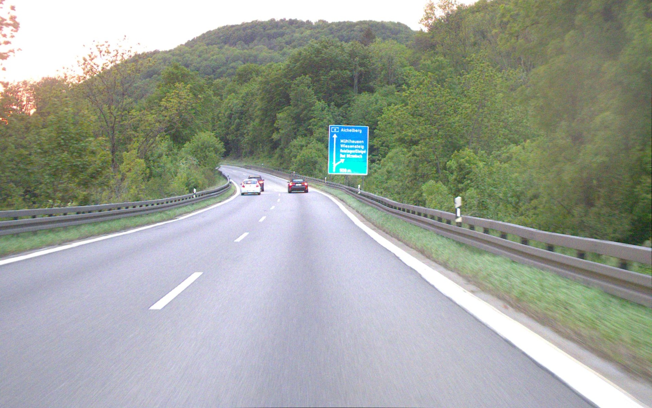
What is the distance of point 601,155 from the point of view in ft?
104

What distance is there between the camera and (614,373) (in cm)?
969

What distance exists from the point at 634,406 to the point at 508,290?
8.09m

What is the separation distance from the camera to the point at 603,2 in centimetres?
3274

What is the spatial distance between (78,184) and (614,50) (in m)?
22.7

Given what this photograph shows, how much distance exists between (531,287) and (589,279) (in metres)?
1.23

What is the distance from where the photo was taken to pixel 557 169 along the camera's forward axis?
4444 cm

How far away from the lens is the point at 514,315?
45.4ft

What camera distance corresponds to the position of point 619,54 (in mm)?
34523

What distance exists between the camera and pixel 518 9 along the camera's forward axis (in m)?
44.3

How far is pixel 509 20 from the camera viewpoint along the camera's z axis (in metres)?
44.6

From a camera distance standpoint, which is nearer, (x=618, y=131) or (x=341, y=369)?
(x=341, y=369)

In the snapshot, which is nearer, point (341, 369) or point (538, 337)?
point (341, 369)

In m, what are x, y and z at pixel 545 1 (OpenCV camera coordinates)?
(8.50, -7.57, 44.68)

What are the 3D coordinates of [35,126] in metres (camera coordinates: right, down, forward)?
(-11.75, -2.95, 47.45)

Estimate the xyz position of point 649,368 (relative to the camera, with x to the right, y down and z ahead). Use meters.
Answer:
(2.66, 1.36, 9.51)

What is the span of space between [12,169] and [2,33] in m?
6.68

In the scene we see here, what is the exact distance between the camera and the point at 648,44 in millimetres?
30398

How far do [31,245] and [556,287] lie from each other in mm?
15701

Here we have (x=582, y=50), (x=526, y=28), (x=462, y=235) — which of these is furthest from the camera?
(x=526, y=28)

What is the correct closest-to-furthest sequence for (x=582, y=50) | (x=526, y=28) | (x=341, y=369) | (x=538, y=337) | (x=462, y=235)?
(x=341, y=369) → (x=538, y=337) → (x=462, y=235) → (x=582, y=50) → (x=526, y=28)

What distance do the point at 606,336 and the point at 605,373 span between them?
1.51m
